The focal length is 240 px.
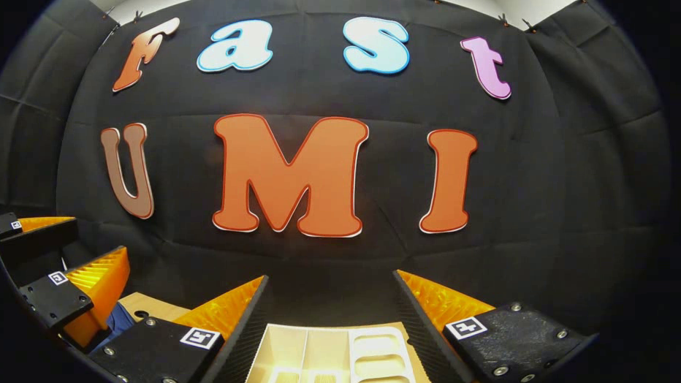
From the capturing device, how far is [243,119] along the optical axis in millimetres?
487

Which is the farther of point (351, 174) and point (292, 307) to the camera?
point (292, 307)

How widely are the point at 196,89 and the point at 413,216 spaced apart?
0.679m

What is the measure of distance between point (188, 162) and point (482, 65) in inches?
38.03

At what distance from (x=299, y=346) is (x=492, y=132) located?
31.59 inches

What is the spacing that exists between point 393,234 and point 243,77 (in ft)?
1.940

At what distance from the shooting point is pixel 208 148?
0.488 m

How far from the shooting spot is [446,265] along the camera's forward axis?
60.8 centimetres

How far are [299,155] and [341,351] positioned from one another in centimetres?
49.8

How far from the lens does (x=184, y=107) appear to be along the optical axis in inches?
18.75

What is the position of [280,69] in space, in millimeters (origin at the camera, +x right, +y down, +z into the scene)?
(-149, -354, 511)

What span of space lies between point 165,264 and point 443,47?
3.821 ft

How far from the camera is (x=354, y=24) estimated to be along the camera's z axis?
54.0cm

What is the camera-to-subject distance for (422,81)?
1.811 ft

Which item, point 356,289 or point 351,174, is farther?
point 356,289

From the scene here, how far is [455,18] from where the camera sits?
1.943ft

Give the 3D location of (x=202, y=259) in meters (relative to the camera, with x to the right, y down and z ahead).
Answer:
(-0.374, 0.222, 0.543)

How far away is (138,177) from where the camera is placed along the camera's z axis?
43.7cm

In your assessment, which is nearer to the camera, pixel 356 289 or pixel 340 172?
pixel 340 172

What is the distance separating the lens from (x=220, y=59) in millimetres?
499

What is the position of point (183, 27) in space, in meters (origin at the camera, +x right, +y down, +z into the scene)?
(-0.519, -0.620, 0.463)
